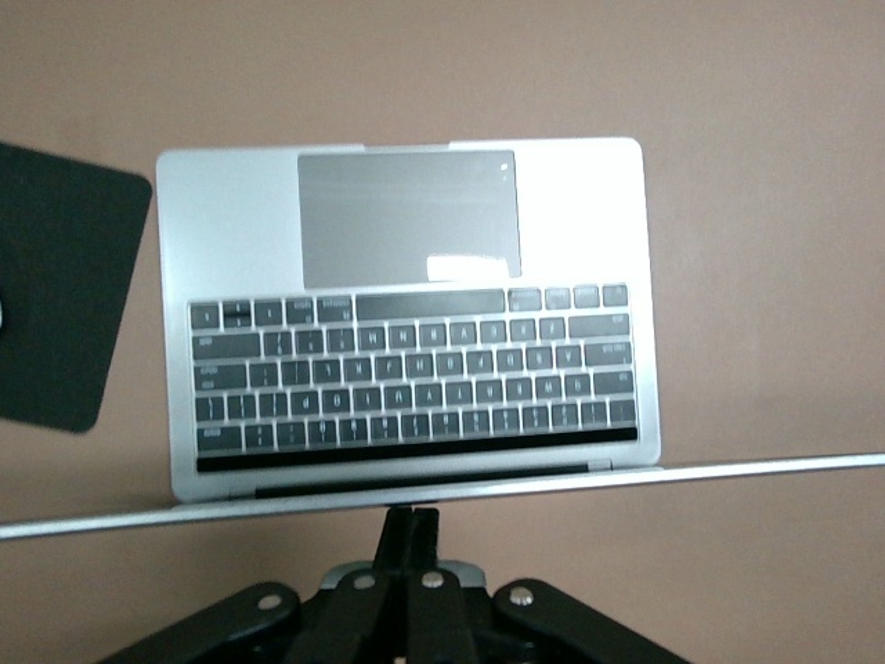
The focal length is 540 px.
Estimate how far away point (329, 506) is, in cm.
31.9
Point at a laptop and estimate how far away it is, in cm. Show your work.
Location: (412, 317)
Opposite edges: (165, 330), (652, 314)
Size in the image = sqrt((652 - 165)^2 + (330 - 314)^2) = 487 px
Real size: about 30.3 cm
Depth = focal length * real size / size in the image = 540 * 30.3 / 487 = 33.6 cm
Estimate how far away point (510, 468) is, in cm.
33.5
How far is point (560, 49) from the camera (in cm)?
34.9
